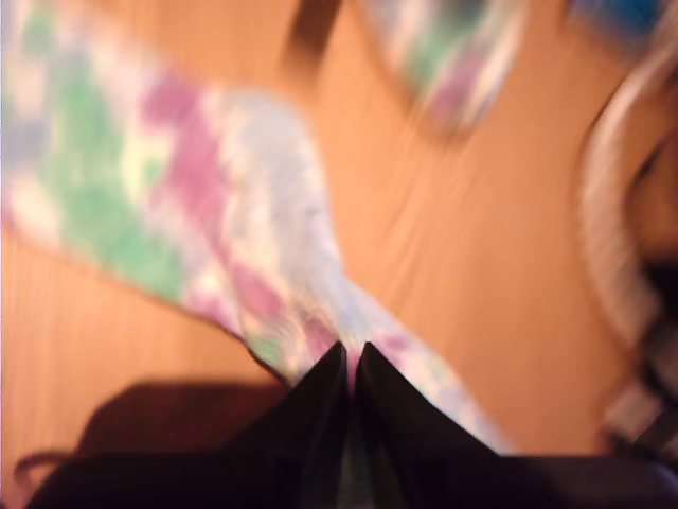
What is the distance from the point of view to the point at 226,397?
18.3cm

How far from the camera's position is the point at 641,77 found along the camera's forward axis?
1.031 feet

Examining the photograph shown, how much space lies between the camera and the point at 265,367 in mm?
191

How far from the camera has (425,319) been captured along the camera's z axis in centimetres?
22.9

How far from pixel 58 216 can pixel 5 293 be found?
0.029m

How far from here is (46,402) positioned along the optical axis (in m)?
0.158

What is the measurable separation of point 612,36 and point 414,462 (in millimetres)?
344

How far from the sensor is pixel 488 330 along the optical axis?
246 millimetres

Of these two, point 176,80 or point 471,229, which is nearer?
point 176,80

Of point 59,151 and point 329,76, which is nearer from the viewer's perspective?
point 59,151

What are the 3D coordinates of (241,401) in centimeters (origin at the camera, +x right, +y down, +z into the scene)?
(-4.1, 5.6, 18.5)

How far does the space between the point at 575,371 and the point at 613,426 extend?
42mm

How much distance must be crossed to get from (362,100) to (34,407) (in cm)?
17.9

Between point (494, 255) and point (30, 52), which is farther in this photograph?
point (494, 255)

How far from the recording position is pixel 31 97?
163mm

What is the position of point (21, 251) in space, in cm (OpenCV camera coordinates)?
(-10.5, -0.2, 15.6)

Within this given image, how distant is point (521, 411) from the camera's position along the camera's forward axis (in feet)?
0.817

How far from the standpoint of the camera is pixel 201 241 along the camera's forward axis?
0.594ft

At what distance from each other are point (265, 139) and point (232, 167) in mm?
18

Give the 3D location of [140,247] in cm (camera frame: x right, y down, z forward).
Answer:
(-7.4, -0.3, 17.4)

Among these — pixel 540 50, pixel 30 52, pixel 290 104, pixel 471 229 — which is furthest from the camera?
pixel 540 50

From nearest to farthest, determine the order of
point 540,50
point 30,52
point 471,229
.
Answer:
1. point 30,52
2. point 471,229
3. point 540,50

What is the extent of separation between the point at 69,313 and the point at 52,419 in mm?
35
